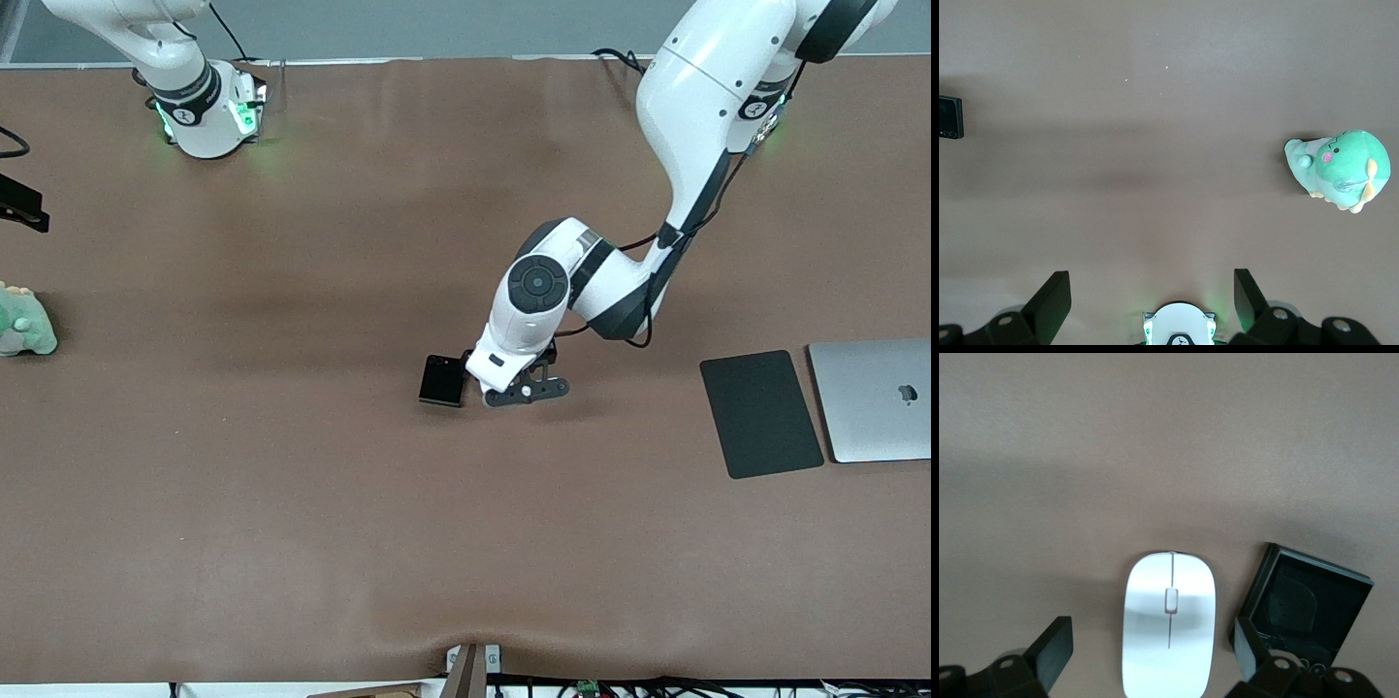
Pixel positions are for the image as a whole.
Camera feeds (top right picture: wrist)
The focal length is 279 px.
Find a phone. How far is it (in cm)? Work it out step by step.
Pixel: (950, 117)
Opposite edges: (951, 97), (951, 139)
Size in pixels = 139 - 97 = 42 px
Physical size ≈ 8.5 cm
Distance from the camera = focal length * physical size / size in pixels = 279 * 8.5 / 42 = 56.5 cm
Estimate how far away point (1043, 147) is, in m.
0.585
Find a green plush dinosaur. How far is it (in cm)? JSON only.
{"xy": [1338, 169], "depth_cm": 42.3}
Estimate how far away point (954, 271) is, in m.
0.686
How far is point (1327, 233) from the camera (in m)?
0.639
